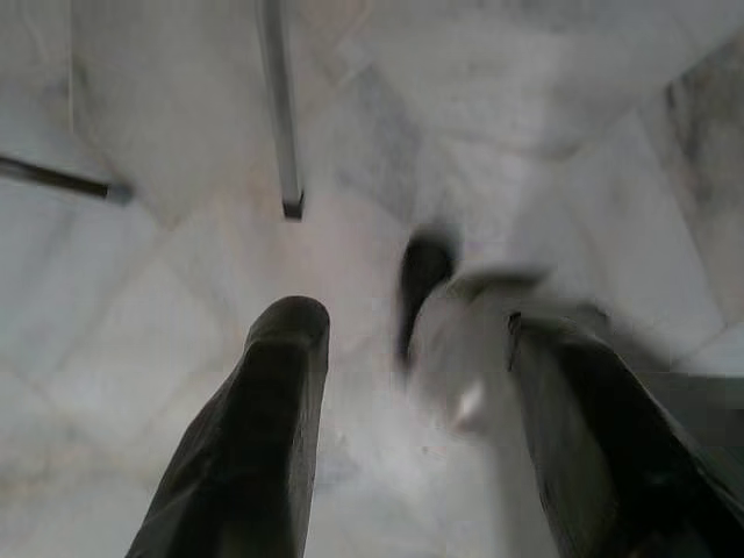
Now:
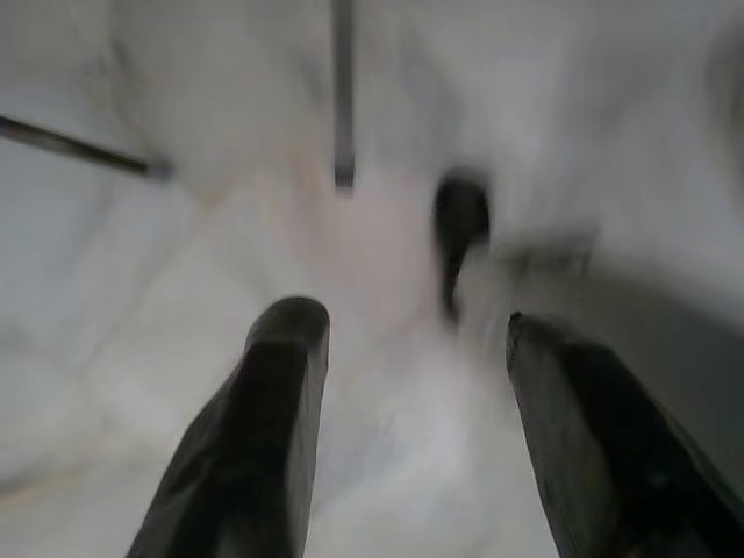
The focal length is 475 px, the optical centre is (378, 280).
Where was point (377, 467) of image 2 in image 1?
[328, 485]
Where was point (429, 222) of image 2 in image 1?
[384, 252]
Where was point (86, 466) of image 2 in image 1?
[46, 476]
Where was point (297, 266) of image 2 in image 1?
[254, 291]
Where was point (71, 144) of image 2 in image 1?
[28, 170]
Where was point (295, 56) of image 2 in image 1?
[256, 85]
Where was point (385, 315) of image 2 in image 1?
[339, 341]
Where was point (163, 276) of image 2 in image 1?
[123, 295]
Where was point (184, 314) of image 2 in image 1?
[143, 333]
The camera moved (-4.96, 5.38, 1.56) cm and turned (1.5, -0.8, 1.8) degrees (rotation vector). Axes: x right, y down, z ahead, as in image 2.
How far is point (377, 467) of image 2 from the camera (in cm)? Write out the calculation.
In image 1: (328, 485)
Lens distortion: small
Without the rotation = (328, 485) rotated by (-1.5, 0.8, -1.8) degrees = (341, 501)
Shift in x = 341 - 377 = -36 px
Pixels from centre = 341 - 378 = -37 px
Depth = (focal length * move right - pixels from centre * move ahead) / shift = (475 * (-4.96) - (-37) * 1.56) / (-36) = (-2356 - (-57.72)) / (-36) = -2298.28 / (-36) = 63.8 cm
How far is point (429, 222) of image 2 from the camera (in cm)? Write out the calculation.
In image 1: (384, 252)
Lens distortion: small
Without the rotation = (384, 252) rotated by (-1.5, 0.8, -1.8) degrees = (390, 264)
Shift in y = 264 - 222 = 42 px
Pixels from centre = 264 - 280 = -16 px
Depth = (focal length * move down - pixels from centre * move ahead) / shift = (475 * 5.38 - (-16) * 1.56) / 42 = (2555.5 - (-24.96)) / 42 = 2580.46 / 42 = 61.4 cm
